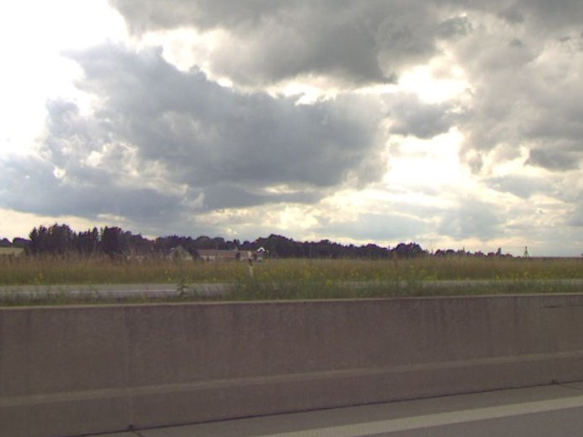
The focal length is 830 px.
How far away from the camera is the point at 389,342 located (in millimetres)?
7963

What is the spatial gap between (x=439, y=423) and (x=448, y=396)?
1036 millimetres

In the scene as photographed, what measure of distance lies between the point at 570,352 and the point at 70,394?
5898 mm

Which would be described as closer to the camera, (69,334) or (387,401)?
(69,334)

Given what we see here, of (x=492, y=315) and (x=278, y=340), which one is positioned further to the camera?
(x=492, y=315)

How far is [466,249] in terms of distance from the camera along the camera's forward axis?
142 ft

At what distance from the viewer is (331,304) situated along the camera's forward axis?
7631 millimetres

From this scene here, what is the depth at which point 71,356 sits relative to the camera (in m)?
6.01

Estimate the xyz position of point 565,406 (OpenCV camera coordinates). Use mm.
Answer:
(2359, 1577, 7600)

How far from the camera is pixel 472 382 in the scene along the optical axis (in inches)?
335

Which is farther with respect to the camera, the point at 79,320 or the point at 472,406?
the point at 472,406

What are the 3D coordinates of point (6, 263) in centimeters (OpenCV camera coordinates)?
(-986, 149, 2770)

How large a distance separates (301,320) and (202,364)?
1084mm

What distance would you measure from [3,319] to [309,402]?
9.06ft

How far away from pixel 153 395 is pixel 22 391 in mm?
1040

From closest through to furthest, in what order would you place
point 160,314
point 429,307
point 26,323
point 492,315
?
point 26,323, point 160,314, point 429,307, point 492,315

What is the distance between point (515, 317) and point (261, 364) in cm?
331

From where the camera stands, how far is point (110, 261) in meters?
31.0

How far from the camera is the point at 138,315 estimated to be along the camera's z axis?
6.38 m

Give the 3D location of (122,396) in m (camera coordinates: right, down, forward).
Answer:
(-1.27, 1.28, 6.09)

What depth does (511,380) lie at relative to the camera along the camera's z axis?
8.88 m

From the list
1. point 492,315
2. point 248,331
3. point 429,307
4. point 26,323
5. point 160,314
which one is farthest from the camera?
point 492,315

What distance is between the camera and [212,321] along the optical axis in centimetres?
679
